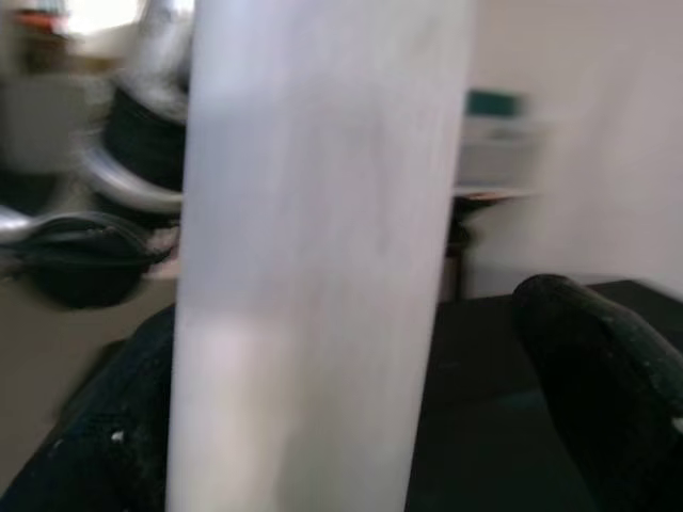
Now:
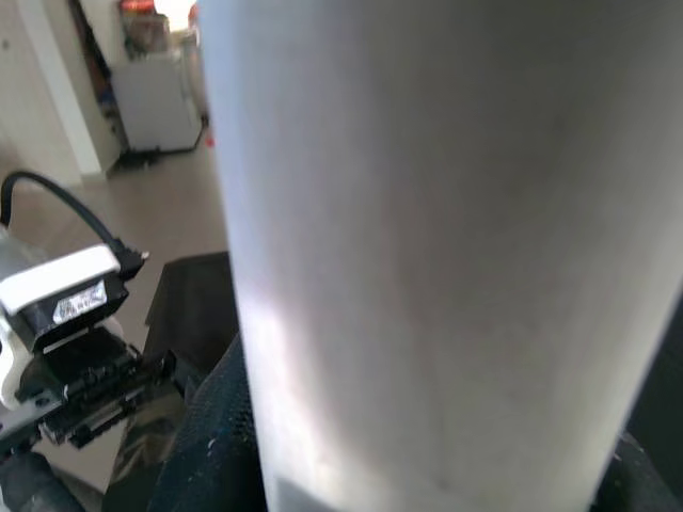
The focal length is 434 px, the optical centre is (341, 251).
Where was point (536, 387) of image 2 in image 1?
out of view
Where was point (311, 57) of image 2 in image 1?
out of view
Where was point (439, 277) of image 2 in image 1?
out of view
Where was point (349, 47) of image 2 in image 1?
out of view
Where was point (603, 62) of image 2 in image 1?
out of view
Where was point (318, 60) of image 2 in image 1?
out of view
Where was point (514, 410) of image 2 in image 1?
out of view
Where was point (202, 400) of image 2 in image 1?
on the gripper
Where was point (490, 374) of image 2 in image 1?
out of view
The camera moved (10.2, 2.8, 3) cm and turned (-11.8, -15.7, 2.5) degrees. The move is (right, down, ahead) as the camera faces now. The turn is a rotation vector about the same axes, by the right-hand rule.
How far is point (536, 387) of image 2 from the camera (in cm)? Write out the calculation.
In image 1: out of view, so can't triangulate
Depth: about 5.3 cm
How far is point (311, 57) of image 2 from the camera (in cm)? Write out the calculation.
In image 1: out of view, so can't triangulate
Depth: about 4.3 cm
